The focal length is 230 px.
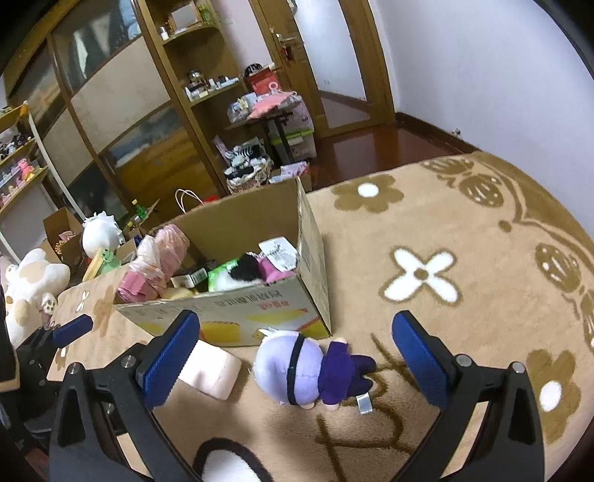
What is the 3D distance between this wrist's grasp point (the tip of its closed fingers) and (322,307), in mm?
80

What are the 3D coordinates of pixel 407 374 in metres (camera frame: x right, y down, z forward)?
(0.101, 0.116, 0.167)

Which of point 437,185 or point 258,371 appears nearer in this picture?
point 258,371

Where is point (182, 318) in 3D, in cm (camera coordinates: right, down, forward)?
(-5.4, 3.4, 9.5)

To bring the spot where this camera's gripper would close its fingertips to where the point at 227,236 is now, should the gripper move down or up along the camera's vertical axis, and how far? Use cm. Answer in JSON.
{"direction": "up", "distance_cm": 5.0}

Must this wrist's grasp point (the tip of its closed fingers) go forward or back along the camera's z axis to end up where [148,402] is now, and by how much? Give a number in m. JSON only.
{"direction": "back", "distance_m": 0.077}

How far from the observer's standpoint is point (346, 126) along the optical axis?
5.824 ft

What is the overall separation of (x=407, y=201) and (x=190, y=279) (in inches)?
13.24

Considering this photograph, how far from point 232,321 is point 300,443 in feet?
0.447

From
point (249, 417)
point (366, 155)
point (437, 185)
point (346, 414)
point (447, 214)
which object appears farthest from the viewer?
point (366, 155)

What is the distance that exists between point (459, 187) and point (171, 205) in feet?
5.264

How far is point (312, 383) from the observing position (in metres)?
0.164

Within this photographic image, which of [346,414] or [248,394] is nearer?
[346,414]

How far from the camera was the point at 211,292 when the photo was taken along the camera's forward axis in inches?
6.48

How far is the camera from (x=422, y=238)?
10.34 inches

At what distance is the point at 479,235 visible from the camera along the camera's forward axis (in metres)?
0.227

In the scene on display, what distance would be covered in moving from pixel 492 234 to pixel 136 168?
171.5 cm

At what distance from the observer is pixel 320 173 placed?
1.408 meters

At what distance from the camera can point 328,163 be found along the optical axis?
4.850 feet

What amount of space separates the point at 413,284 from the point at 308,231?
13.2 centimetres

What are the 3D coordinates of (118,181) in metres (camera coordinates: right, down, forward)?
(-1.209, -0.445, 1.167)

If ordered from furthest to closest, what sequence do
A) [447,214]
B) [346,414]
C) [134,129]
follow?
[134,129] > [447,214] > [346,414]

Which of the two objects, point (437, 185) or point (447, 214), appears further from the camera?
point (437, 185)

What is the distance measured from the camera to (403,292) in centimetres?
22.6

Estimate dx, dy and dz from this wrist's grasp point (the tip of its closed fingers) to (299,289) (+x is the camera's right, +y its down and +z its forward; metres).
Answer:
(0.001, -0.006, 0.031)

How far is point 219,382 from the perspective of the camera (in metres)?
0.181

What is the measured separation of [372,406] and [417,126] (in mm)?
2016
